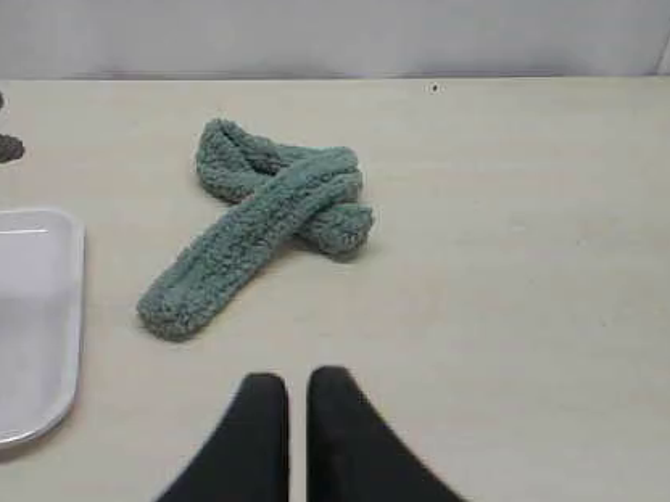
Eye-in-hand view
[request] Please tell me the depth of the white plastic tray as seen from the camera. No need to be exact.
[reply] ~383 millimeters
